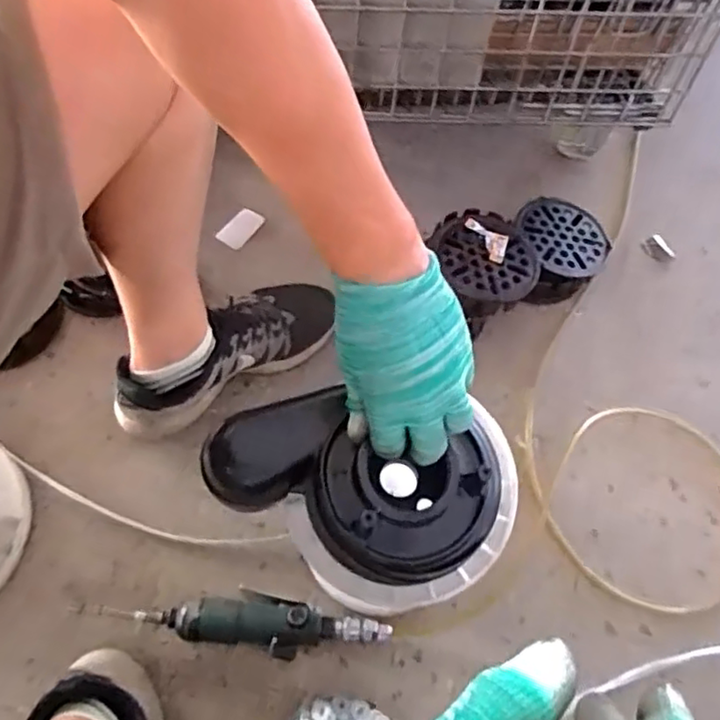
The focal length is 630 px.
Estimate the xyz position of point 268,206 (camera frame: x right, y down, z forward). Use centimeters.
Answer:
(-13.1, -22.1, 89.5)

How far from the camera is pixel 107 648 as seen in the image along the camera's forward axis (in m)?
0.653

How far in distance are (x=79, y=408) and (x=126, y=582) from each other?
215 mm

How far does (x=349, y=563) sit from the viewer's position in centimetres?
48.6

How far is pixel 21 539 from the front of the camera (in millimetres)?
694

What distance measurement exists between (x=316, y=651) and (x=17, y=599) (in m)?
0.312

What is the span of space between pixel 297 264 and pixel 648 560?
567 mm

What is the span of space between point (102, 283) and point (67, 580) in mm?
328

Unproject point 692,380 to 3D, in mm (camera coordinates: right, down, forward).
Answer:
(419, 25, 795)

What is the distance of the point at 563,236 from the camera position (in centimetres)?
84.1

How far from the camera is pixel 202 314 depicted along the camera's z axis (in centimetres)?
65.3

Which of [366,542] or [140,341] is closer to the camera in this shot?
[366,542]

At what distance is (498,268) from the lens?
770 mm

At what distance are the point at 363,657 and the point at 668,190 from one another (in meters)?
0.743

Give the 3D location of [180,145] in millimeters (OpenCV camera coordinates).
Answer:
(-144, -172, 498)

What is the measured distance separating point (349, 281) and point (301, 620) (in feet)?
1.299

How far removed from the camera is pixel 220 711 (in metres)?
0.643

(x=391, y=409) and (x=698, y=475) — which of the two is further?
(x=698, y=475)

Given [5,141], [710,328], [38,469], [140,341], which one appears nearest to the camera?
[5,141]

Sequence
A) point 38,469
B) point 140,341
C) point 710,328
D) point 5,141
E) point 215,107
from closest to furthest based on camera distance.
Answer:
point 215,107, point 5,141, point 140,341, point 38,469, point 710,328

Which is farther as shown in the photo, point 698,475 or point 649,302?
point 649,302

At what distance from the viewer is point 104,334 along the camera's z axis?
814 millimetres

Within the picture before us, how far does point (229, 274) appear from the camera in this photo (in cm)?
86.6
